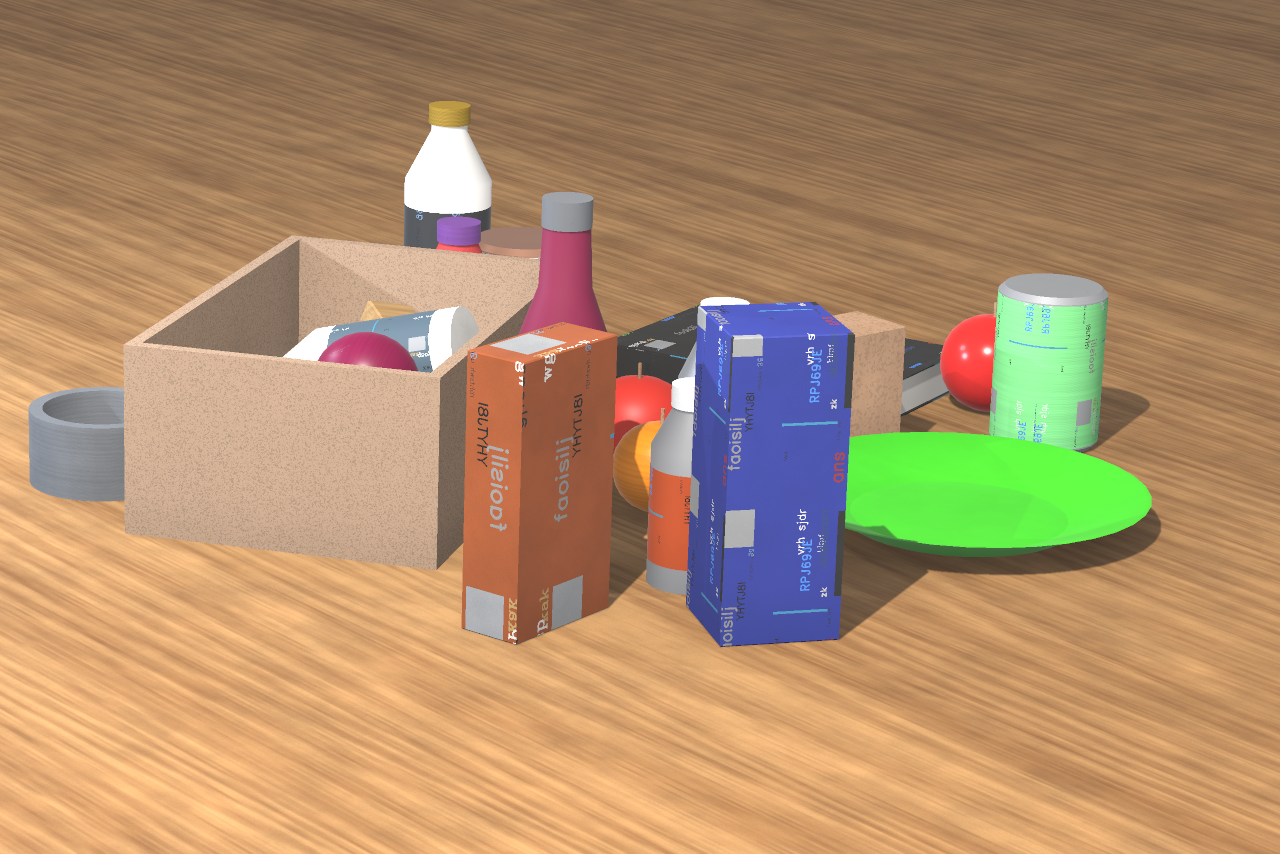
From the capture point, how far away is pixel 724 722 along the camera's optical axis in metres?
1.936

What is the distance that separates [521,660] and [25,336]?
74.7 centimetres

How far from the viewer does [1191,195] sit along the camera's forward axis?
3.211 meters

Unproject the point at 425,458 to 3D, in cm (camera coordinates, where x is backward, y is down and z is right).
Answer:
(-214.1, 1.9, -12.8)

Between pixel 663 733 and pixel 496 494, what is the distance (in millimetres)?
189

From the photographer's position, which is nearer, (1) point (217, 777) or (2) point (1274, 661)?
(1) point (217, 777)

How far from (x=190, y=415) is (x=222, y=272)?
2.188 ft

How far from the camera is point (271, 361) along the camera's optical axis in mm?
2149

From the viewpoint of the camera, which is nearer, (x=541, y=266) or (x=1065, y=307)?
(x=541, y=266)

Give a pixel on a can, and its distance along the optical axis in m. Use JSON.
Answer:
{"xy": [1049, 360], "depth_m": 2.407}

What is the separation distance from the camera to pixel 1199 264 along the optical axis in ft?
9.725

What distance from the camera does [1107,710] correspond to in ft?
6.474

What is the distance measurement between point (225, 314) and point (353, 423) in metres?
0.205

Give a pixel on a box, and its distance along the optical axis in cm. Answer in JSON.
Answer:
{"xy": [769, 472], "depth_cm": 202.4}

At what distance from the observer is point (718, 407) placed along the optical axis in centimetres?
202.9

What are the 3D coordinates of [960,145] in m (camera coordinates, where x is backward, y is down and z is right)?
(-3.381, -0.265, 0.301)

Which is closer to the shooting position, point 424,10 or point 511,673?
point 511,673

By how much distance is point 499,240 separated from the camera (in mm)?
2498

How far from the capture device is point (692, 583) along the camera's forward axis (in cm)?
209.7
